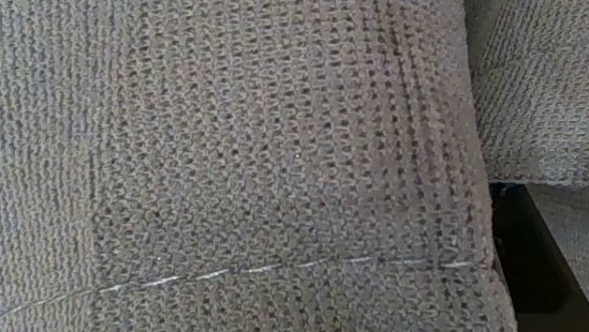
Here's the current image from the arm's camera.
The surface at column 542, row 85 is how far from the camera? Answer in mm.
About 99 mm.
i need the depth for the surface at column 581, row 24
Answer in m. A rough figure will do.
0.10 m or so.
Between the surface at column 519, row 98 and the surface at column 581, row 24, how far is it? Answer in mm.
I'd say 17 mm.
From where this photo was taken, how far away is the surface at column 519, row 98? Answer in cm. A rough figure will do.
10 cm.
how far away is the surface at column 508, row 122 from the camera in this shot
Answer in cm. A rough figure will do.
The camera is 10 cm from the surface at column 508, row 122.
